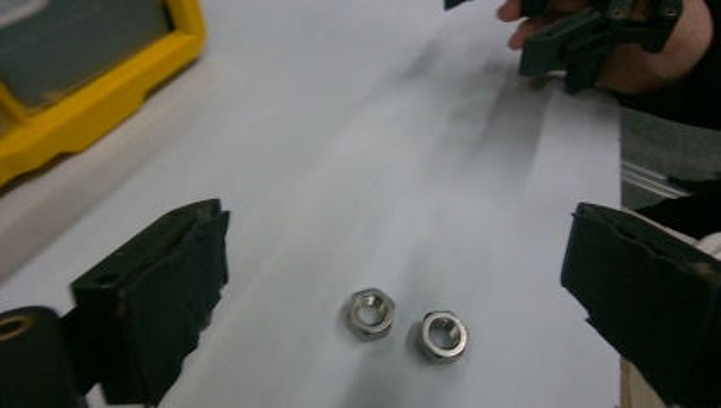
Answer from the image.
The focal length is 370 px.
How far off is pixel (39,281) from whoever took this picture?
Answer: 171 mm
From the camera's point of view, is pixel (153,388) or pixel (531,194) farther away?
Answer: pixel (531,194)
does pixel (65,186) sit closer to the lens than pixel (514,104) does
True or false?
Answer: true
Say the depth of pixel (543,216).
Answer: 225 mm
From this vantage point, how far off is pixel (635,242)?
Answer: 73 mm
